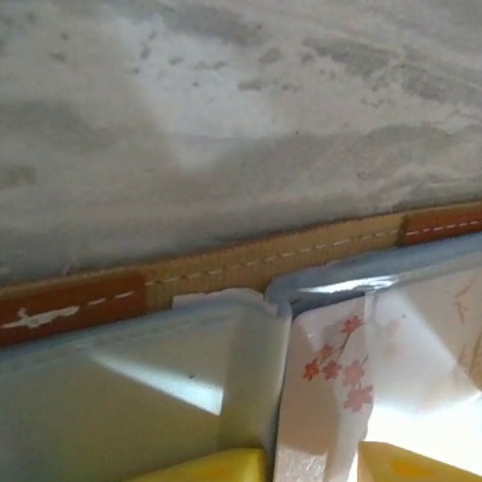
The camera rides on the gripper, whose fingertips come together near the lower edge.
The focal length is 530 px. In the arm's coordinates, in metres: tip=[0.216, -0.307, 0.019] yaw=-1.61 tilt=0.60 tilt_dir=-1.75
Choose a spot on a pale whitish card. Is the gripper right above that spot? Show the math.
Pale whitish card: at (390, 365)
Spot straight below the gripper: (306, 471)
Gap right in the picture ≈ 0.016 m
Gap up in the picture ≈ 0.016 m
Picture right, in the arm's axes = (cos(yaw), sin(yaw)) = (cos(-1.61), sin(-1.61)) = (-0.039, -0.999)
Picture up, in the arm's axes = (-sin(yaw), cos(yaw)) = (0.999, -0.039)
Move = gap right × picture right + gap up × picture up = 0.016 × (-0.039, -0.999) + 0.016 × (0.999, -0.039) = (0.015, -0.017) m
Goal = tip + move = (0.216, -0.307) + (0.015, -0.017) = (0.231, -0.324) m
Length of the move = √(0.015² + (-0.017)²) = 0.023 m
Lined up (within 0.02 m)? 0.023 ≥ 0.02, so no
